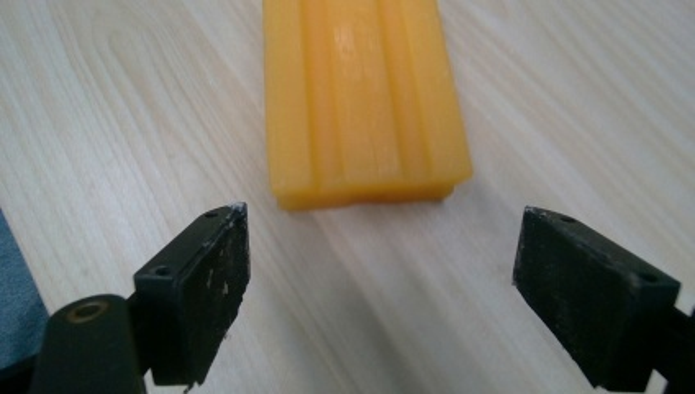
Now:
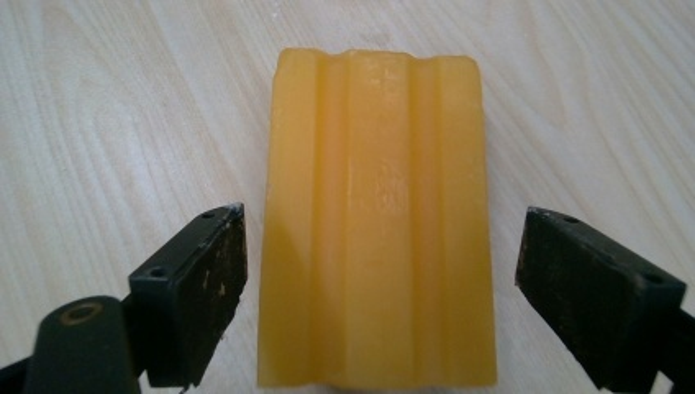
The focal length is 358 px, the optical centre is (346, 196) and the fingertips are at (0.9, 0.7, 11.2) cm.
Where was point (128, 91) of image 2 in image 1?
[135, 16]
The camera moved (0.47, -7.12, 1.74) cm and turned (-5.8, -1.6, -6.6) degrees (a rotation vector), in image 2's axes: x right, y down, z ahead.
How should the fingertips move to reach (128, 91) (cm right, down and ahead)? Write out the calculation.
Match in image 1: (135, 16)
Lens distortion: small
With the camera's turn undone = (135, 16) rotated by (5.8, 1.6, 6.6) degrees = (161, -53)
Parallax in y = -53 - 91 = -144 px
Pixels from centre = -53 - 196 = -249 px
Depth = (focal length * move down - pixels from centre * move ahead) / parallax = (358 * (-7.12) - (-249) * 1.74) / (-144) = (-2548.96 - (-433.26)) / (-144) = -2115.7 / (-144) = 14.7 cm
Right of the camera ≈ -9.1 cm
Down from the camera ≈ -4.4 cm
From the fingertips = (right, down, depth) - fingertips = (-9.1, -4.4, 14.7) - (0.9, 0.7, 11.2) = (-10.0, -5.1, 3.5) cm
Is that point where the fingertips would close? no
